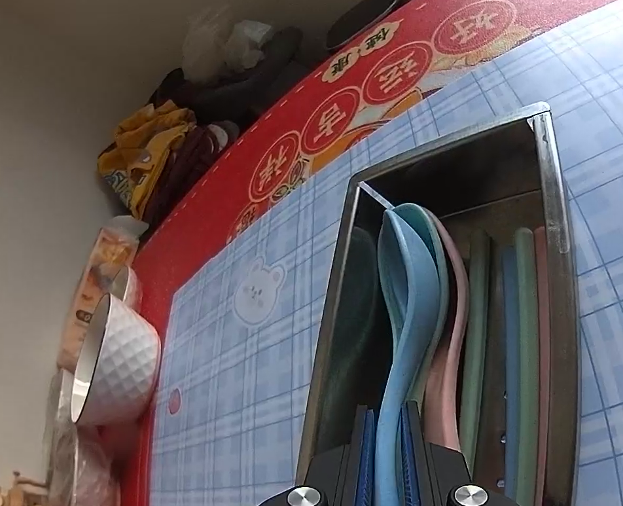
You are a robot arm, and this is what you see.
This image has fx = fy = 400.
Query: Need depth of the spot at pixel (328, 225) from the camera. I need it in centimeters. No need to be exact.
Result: Approximately 26 centimeters.
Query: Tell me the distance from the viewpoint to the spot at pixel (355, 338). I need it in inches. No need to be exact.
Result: Depth: 6 inches.
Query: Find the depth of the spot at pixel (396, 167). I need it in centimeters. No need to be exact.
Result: I'd estimate 17 centimeters.
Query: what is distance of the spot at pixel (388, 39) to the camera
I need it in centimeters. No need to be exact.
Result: Roughly 35 centimeters.
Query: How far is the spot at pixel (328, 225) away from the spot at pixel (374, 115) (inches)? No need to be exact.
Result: Close to 4 inches.
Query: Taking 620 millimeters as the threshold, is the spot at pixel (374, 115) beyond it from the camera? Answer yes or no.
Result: no
